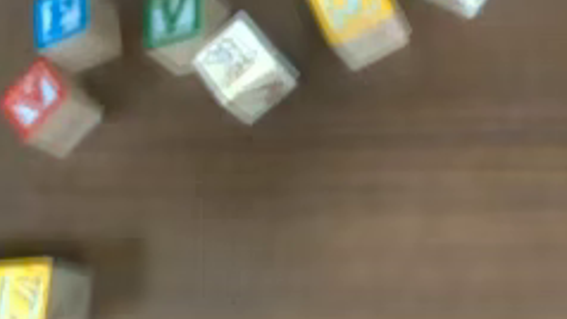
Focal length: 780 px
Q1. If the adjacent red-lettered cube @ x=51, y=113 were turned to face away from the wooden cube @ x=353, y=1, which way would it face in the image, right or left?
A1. Left

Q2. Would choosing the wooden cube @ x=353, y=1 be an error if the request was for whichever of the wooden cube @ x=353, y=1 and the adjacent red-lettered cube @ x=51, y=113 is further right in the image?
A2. No

